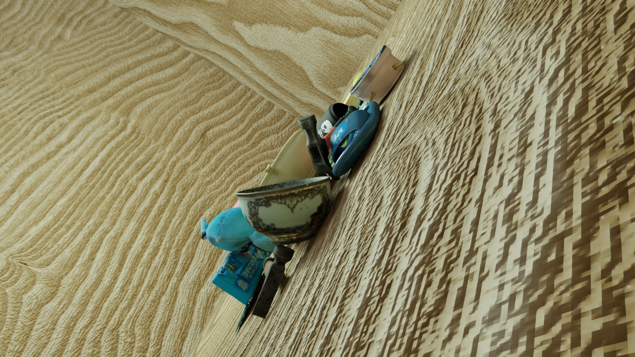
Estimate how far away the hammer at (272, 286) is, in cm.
88.9
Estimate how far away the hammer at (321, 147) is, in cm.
92.9
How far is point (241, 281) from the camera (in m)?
1.02
